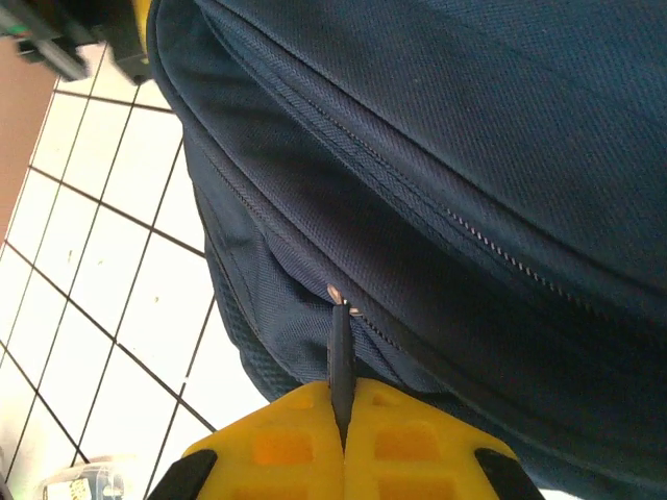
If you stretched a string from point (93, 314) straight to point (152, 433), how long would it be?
13.6 cm
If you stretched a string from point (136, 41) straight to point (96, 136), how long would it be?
29.3 cm
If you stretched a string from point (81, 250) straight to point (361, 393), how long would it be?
41.0 cm
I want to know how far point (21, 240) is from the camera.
49.0 cm
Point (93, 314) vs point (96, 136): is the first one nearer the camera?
Yes
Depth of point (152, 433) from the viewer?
29.8 cm
